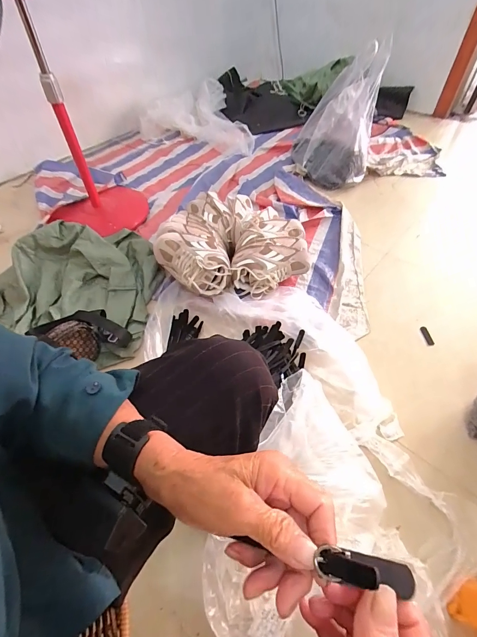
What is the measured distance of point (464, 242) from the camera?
111.4 cm

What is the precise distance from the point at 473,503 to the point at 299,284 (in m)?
0.70

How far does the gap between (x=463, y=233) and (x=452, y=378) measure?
24.81 inches

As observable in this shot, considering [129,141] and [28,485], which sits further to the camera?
[129,141]

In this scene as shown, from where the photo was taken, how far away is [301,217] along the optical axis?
1229 millimetres

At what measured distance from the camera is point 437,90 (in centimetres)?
172.1

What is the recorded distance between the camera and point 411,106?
71.19 inches

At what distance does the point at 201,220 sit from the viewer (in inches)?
40.52

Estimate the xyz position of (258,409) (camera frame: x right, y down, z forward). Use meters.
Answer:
(0.022, 0.097, 0.325)

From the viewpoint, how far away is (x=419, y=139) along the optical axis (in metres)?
1.64

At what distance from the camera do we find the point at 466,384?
79.9 centimetres

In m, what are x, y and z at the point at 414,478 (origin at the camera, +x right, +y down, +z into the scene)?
(0.376, 0.342, 0.654)

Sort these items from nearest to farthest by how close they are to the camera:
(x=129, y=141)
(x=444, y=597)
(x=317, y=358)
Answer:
(x=444, y=597)
(x=317, y=358)
(x=129, y=141)

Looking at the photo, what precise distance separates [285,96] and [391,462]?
2.30m

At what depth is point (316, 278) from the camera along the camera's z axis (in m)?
1.06

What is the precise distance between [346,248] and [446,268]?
0.34 metres

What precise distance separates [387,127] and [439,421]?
1.74 metres

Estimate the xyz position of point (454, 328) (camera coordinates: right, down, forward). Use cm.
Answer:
(64.6, 2.9, 91.6)

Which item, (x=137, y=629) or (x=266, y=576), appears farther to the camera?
(x=137, y=629)

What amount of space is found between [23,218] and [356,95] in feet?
5.47

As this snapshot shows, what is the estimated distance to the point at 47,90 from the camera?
1.04 metres

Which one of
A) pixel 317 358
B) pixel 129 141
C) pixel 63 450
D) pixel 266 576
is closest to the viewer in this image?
pixel 266 576

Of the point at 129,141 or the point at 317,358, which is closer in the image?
the point at 317,358
